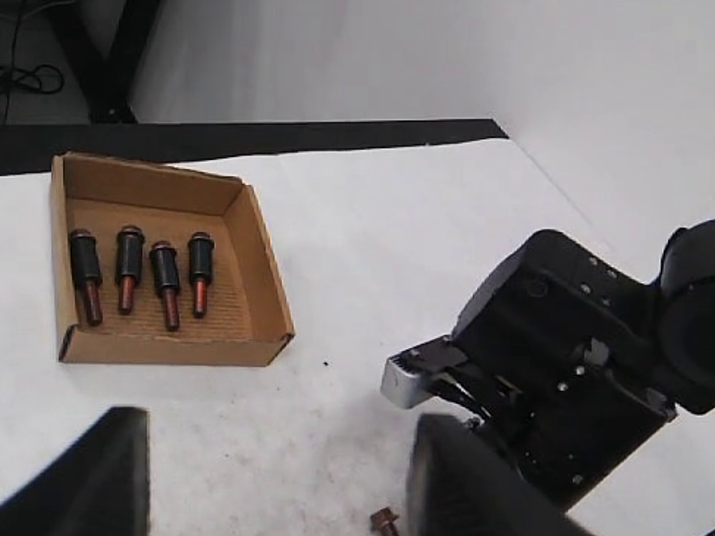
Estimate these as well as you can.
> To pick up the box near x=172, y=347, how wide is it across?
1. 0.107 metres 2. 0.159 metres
2. 0.159 metres
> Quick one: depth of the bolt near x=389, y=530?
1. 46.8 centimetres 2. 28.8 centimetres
1. 46.8 centimetres
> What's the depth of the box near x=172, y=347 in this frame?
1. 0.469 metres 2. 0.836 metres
1. 0.469 metres
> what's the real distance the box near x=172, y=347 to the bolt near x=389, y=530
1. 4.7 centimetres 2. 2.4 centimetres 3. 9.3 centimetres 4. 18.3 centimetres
4. 18.3 centimetres
